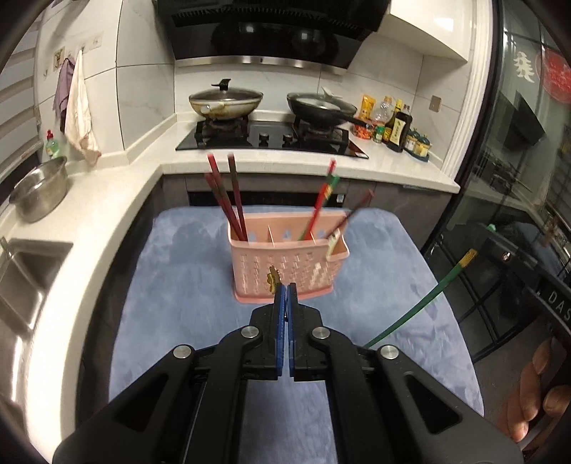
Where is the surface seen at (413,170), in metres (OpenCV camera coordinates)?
(0.579, -0.275, 0.847)

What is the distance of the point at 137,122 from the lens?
2.006ft

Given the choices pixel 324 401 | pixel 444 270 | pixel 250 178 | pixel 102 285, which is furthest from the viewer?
pixel 444 270

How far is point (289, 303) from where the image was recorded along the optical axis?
0.358ft

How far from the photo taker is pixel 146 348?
0.896 feet

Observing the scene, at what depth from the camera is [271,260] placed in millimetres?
304

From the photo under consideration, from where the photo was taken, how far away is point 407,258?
501 mm

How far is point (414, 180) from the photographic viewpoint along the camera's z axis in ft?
2.608

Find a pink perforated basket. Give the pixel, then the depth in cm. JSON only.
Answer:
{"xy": [286, 271], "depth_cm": 32.9}

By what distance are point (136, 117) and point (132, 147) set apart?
130mm

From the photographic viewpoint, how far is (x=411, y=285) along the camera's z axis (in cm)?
43.8

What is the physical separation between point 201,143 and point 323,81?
0.765m

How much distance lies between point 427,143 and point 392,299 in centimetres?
100.1

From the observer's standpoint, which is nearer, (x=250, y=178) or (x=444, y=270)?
(x=250, y=178)

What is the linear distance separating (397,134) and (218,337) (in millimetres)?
1162

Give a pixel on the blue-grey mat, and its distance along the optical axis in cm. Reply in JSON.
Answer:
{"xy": [178, 285], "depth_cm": 37.6}

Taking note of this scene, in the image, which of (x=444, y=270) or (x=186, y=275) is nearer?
(x=186, y=275)

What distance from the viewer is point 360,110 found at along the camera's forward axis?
3.614ft

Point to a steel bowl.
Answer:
(39, 192)

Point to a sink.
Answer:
[21, 271]

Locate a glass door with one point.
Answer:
(518, 214)

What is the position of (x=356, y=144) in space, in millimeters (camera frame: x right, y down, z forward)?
(340, -422, 965)
